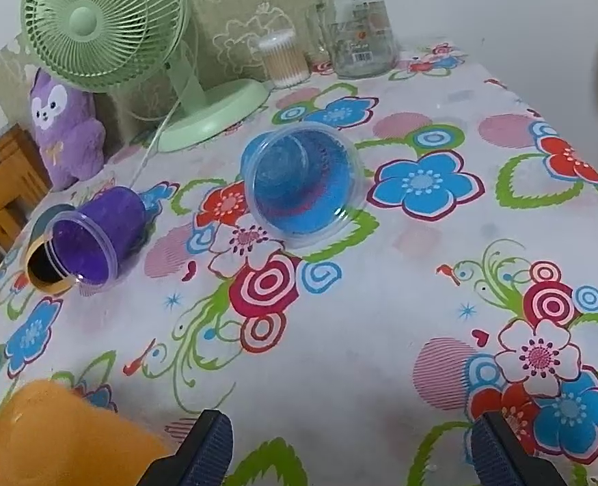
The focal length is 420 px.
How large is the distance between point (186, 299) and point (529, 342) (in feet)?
0.72

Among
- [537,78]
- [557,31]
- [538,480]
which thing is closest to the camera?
[538,480]

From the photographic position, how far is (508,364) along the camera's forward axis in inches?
6.54

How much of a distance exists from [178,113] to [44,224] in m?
0.27

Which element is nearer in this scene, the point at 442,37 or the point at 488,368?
the point at 488,368

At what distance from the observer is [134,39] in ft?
1.32

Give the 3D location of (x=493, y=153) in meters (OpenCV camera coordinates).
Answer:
(0.144, -0.072, 0.291)

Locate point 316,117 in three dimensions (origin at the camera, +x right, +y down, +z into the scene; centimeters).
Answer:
(1.7, -13.6, 44.3)

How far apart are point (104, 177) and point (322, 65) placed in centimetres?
36.1

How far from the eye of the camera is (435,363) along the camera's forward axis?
181 millimetres

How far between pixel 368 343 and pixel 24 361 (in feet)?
1.03

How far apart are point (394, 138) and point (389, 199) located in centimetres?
9.2

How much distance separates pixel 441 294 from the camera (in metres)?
0.21

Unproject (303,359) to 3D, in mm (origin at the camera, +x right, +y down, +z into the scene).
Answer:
(2, 59, 210)

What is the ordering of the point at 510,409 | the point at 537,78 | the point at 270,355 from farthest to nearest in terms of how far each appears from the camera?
the point at 537,78 > the point at 270,355 > the point at 510,409

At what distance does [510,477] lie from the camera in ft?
0.25

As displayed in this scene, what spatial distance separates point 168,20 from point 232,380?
1.274ft

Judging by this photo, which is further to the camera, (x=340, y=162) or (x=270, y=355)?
(x=340, y=162)

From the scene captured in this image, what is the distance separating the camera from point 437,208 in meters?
0.26

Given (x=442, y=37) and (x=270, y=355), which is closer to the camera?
(x=270, y=355)

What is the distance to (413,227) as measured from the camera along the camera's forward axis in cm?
25.7

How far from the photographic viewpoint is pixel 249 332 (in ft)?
0.78

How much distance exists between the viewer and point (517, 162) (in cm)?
27.4
